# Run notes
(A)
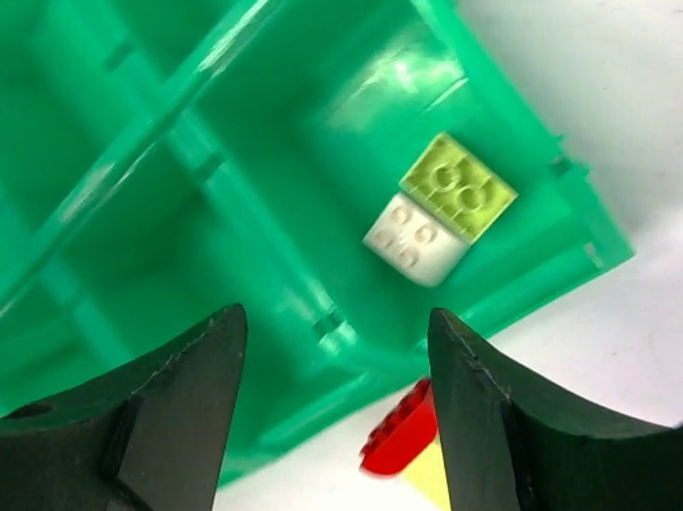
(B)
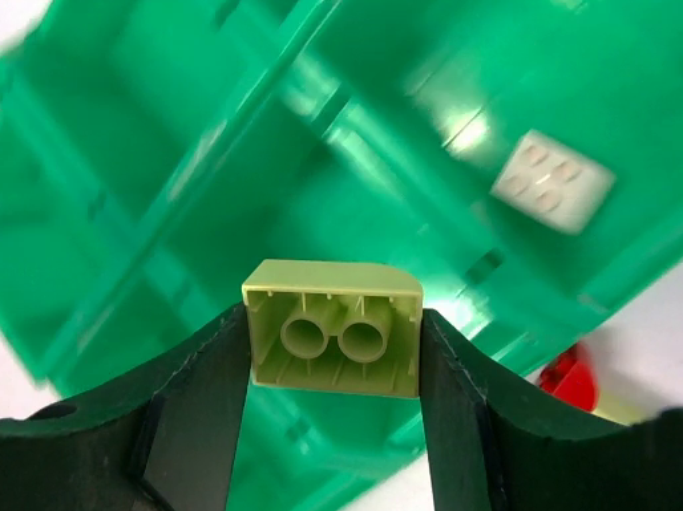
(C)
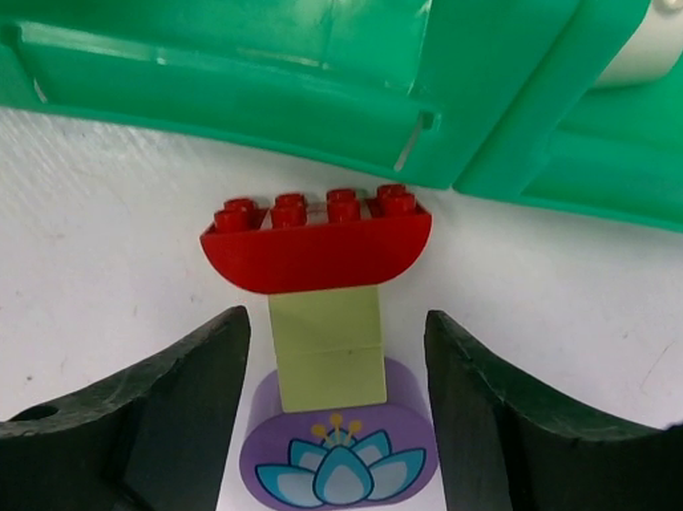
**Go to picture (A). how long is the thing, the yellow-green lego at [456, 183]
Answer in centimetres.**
About 4.7 cm.

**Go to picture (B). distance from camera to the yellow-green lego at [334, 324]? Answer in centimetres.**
About 13.6 cm.

